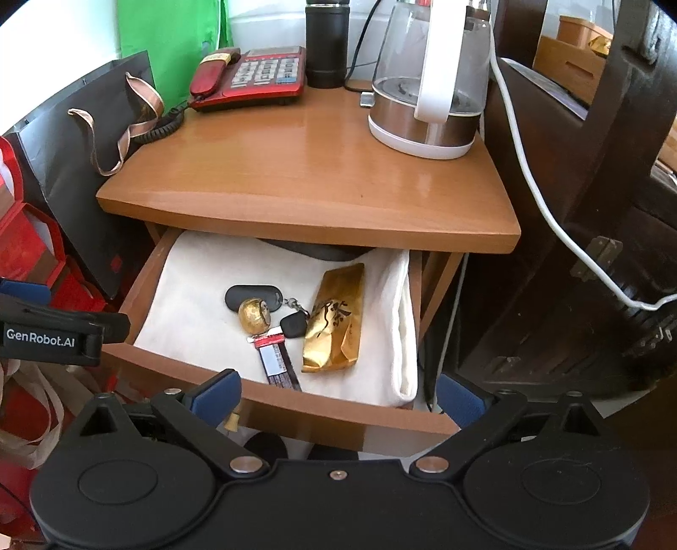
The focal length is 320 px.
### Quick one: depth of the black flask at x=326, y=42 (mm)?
Depth: 393 mm.

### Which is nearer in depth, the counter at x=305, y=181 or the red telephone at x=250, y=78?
The counter, by the look of it.

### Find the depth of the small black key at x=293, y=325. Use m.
About 0.357 m.

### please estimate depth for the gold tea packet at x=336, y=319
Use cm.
Maybe 33.7 cm.

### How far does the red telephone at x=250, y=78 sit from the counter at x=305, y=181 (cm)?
About 26.3 cm apart.

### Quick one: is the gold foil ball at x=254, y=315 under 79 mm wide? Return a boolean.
true

